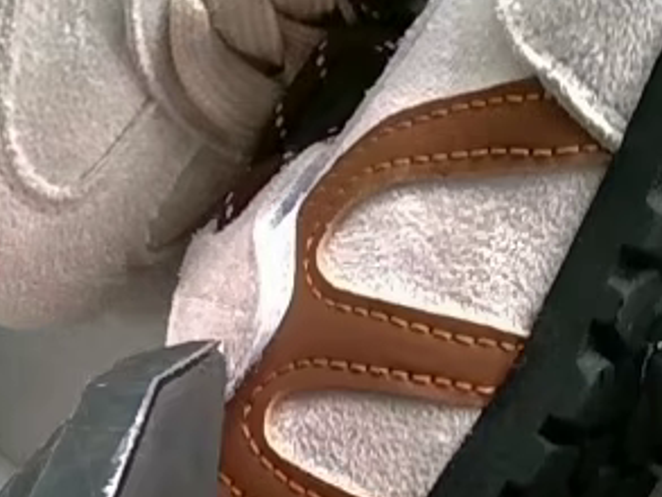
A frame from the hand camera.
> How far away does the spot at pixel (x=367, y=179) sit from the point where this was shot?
0.112 m
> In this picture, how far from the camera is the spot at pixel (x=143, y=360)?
0.095 m
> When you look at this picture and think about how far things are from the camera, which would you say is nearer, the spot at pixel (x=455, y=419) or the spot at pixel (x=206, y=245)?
the spot at pixel (x=455, y=419)
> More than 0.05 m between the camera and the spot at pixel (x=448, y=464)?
yes
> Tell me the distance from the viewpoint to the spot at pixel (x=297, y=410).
0.105 m
